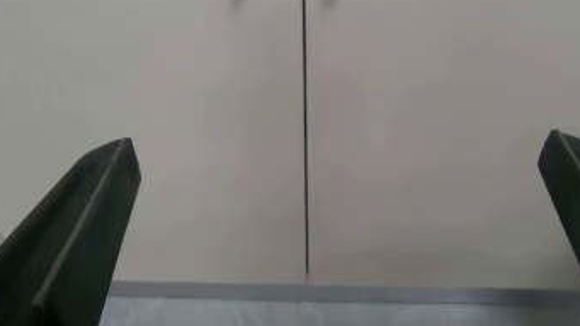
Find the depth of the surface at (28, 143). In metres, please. Approximately 0.592 m.
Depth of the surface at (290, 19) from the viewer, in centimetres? Approximately 49.7 cm.
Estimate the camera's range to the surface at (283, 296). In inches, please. Approximately 32.9 in.
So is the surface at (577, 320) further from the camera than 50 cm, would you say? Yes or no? Yes.
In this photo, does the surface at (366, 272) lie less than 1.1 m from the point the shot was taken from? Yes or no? Yes.
